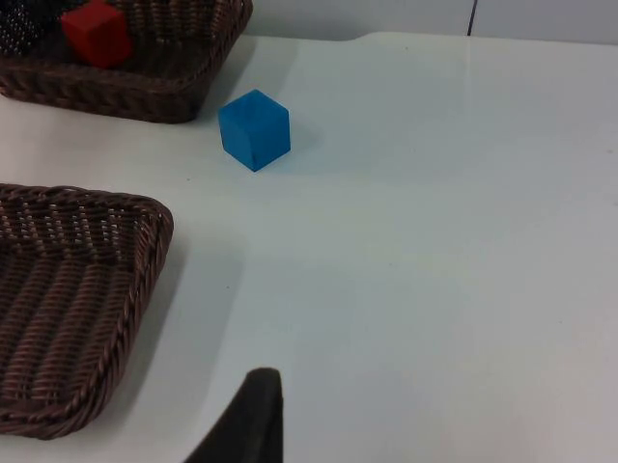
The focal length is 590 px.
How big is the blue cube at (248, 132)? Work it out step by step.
Real size: about 7.6 cm
Opposite edges: (224, 148), (287, 109)
Size in the image = sqrt((287 - 224)^2 + (148 - 109)^2) = 74 px
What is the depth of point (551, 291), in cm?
47.3
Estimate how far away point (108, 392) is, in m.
0.369
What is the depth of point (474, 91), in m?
0.652
